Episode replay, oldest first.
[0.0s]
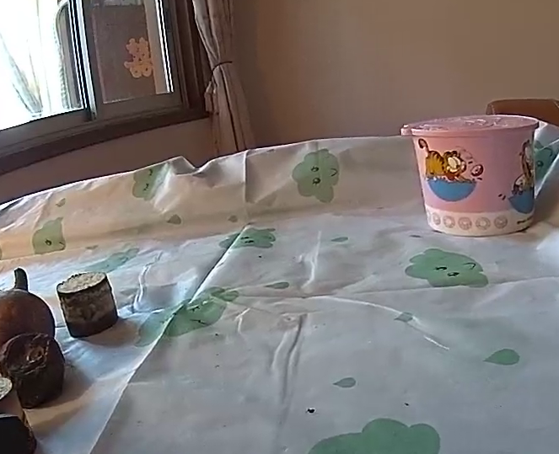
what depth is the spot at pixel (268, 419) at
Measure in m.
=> Approx. 0.174 m.
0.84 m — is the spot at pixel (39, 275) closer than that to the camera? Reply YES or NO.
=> YES.
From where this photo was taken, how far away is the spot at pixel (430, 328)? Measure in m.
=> Approx. 0.225 m.
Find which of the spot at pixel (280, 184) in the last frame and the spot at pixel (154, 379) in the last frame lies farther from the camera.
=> The spot at pixel (280, 184) in the last frame.
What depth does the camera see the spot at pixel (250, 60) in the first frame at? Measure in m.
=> Approx. 2.678 m.
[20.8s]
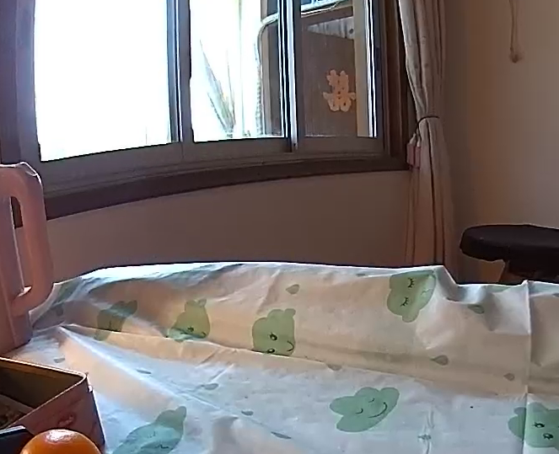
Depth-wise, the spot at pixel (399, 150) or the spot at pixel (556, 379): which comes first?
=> The spot at pixel (556, 379).
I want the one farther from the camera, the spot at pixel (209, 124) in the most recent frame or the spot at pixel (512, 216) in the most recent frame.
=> The spot at pixel (512, 216) in the most recent frame.
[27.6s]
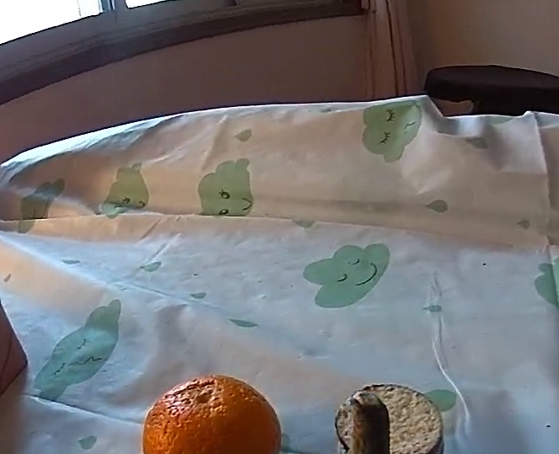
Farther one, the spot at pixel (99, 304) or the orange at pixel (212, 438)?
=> The spot at pixel (99, 304).
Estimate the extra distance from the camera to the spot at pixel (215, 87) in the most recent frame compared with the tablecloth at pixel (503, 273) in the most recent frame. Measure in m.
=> Approx. 1.430 m.
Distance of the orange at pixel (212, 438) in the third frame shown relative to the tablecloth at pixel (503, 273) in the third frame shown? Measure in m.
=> Approx. 0.186 m.
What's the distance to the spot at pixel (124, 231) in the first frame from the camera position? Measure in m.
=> Approx. 0.499 m.
